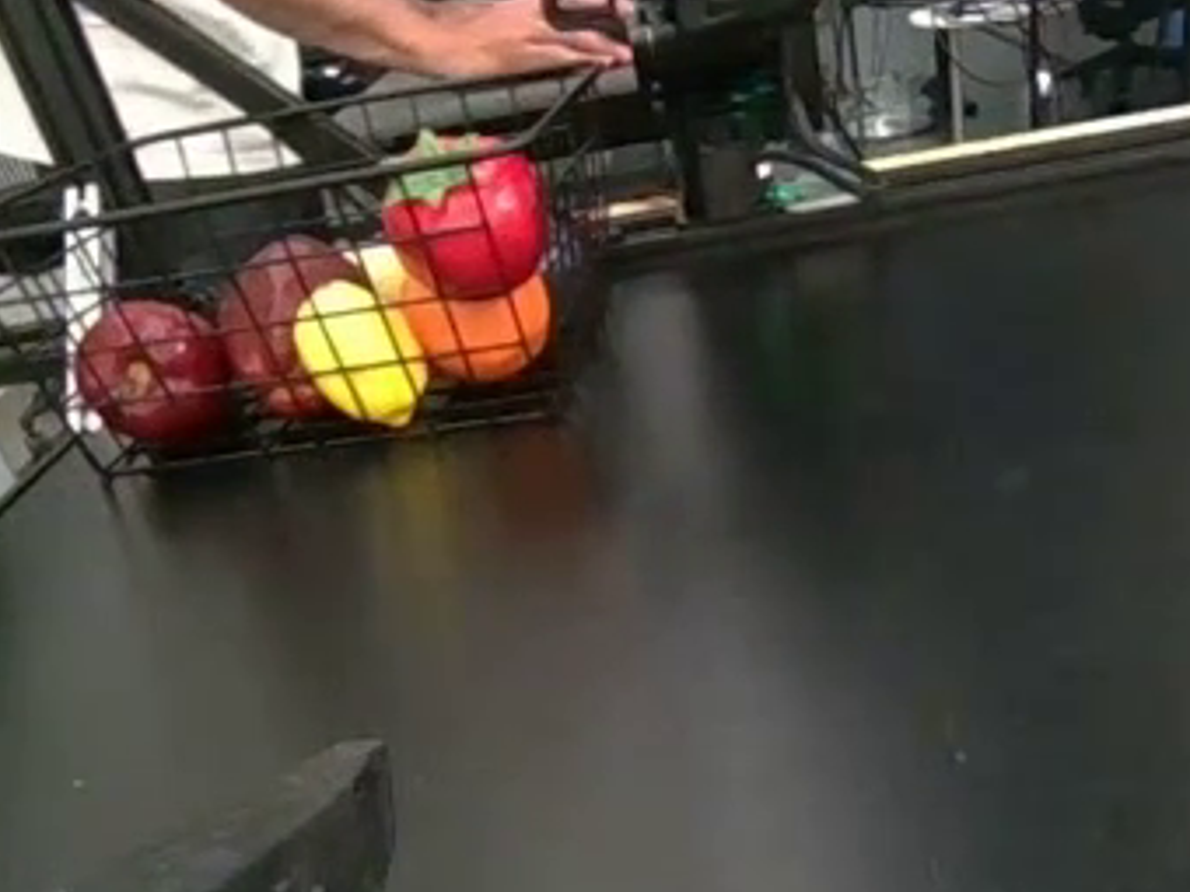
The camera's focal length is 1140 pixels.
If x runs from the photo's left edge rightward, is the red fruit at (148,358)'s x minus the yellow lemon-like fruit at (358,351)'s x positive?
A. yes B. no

B

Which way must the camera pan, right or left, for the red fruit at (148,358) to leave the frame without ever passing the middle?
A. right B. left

A

